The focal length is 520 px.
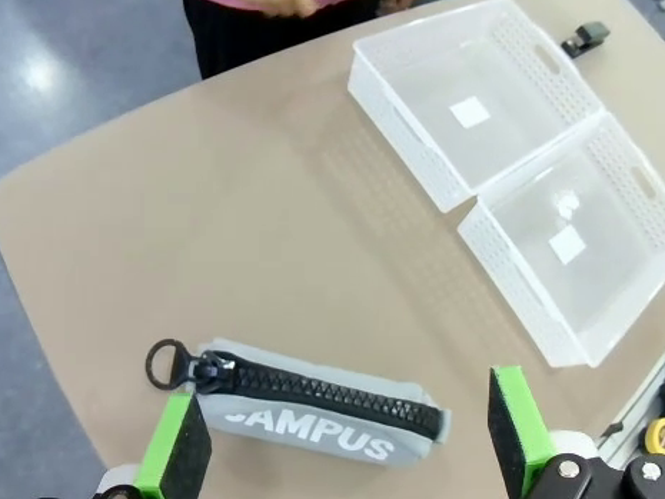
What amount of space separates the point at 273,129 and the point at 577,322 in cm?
41.9

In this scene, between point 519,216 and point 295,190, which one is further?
point 519,216

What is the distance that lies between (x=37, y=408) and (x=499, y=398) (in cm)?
139.9

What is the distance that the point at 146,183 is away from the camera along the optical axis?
50.6cm

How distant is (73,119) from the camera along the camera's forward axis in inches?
58.64

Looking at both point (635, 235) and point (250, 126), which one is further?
point (635, 235)

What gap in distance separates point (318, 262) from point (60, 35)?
1637 mm

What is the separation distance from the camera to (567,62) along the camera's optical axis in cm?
63.1

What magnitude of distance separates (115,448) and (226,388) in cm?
13.9

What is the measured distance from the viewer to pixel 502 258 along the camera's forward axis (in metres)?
0.518

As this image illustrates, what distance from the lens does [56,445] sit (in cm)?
116.5

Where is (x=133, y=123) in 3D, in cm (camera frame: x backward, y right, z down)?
(-52.5, -21.5, -13.7)

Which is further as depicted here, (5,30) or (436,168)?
(5,30)

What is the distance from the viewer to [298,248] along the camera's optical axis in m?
0.520

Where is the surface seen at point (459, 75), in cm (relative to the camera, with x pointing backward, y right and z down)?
(-66.3, 17.4, -23.5)

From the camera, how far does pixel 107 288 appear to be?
45.9cm

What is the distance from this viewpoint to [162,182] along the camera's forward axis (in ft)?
1.672

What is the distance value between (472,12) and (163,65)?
1.303 metres

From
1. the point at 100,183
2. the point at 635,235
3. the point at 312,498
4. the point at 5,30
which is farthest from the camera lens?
the point at 5,30

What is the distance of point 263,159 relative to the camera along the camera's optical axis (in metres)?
0.547

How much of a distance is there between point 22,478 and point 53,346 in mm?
1018

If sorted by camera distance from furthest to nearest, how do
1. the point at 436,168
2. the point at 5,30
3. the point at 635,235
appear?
the point at 5,30 > the point at 635,235 > the point at 436,168

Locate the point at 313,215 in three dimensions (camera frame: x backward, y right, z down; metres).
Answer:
(-0.537, -0.019, -0.036)
